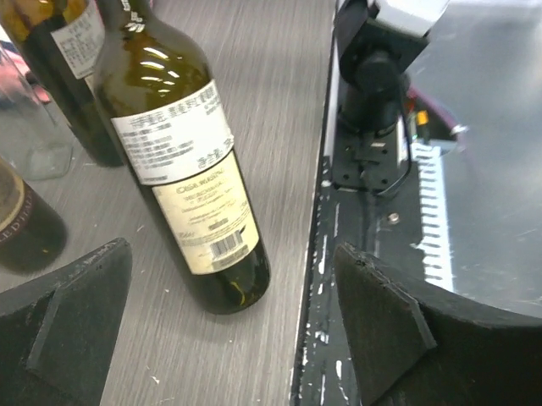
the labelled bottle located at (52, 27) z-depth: 28 cm
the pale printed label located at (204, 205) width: 6 cm
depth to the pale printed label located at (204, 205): 24 cm
